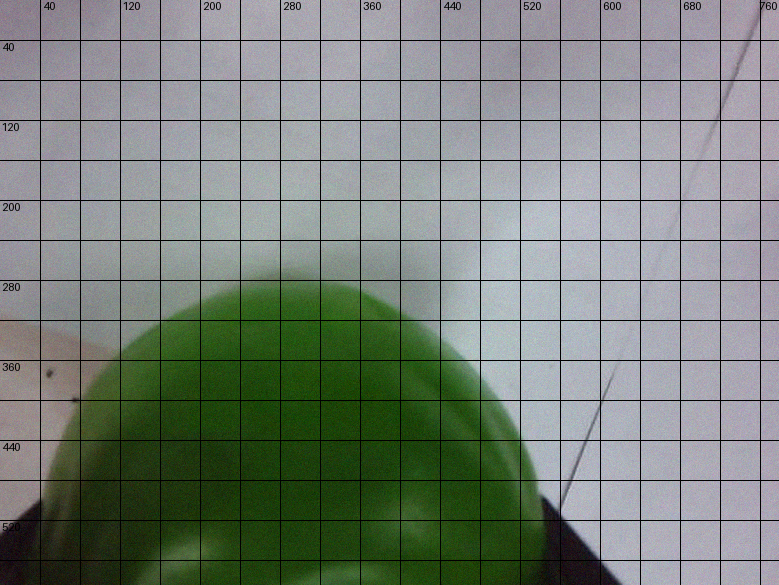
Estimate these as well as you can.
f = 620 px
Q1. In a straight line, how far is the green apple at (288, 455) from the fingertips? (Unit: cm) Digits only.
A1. 2.5

